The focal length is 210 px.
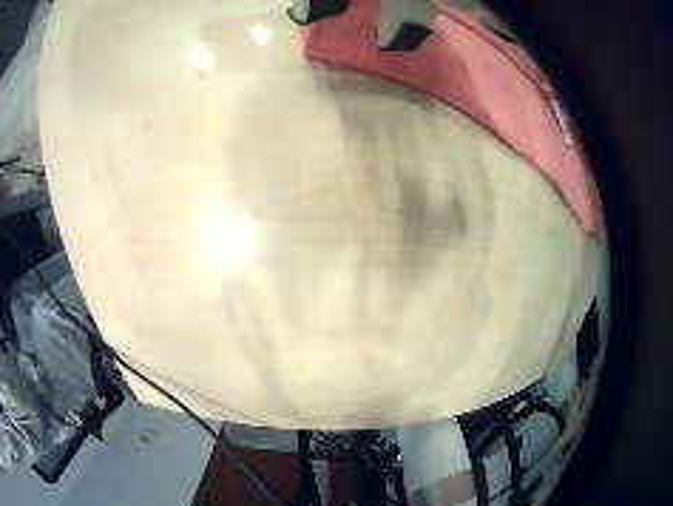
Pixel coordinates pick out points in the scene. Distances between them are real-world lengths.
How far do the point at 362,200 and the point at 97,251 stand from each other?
0.705 feet

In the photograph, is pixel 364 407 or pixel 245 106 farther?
pixel 364 407

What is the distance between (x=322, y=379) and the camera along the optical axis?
17.6 cm

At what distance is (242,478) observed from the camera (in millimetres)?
781

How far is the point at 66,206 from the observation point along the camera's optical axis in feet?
0.27

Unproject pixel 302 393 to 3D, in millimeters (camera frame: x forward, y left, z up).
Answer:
(180, 22, -133)

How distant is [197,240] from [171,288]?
50 mm

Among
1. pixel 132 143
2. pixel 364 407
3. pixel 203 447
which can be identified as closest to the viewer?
pixel 132 143

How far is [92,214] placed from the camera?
0.309ft

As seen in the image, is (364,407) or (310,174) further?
(364,407)

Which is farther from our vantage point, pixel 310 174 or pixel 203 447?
pixel 203 447

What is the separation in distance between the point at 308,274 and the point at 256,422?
196mm

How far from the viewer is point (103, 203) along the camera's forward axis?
9.6 centimetres

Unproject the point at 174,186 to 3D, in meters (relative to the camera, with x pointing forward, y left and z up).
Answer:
(0.109, 0.099, 0.049)

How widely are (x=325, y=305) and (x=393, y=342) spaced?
0.07 metres

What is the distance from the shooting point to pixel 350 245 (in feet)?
0.47

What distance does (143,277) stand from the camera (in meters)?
0.12

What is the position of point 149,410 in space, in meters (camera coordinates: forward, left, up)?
(0.876, 1.277, -1.223)

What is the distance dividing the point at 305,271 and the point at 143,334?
0.17 meters

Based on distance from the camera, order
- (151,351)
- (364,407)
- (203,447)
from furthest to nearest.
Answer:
(203,447)
(364,407)
(151,351)

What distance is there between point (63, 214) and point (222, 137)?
174mm

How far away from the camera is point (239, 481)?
29.68 inches

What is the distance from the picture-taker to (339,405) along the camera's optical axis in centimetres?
19.2
